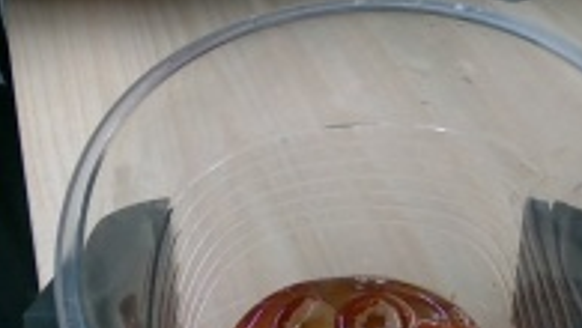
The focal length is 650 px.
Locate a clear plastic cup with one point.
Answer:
(374, 171)

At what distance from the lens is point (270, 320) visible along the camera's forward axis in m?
0.12

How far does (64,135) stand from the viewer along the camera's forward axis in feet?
0.72

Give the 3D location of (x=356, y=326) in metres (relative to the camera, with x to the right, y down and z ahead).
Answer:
(0.012, 0.029, 0.114)

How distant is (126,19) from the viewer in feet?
0.86

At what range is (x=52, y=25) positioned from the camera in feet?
0.86

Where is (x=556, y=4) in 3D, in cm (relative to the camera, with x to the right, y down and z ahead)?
(10.5, -6.3, 26.1)

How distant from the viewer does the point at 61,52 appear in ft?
0.82

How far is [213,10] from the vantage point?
26.5 cm

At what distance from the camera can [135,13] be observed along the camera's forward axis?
0.872 ft

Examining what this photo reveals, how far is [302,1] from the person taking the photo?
0.27 metres
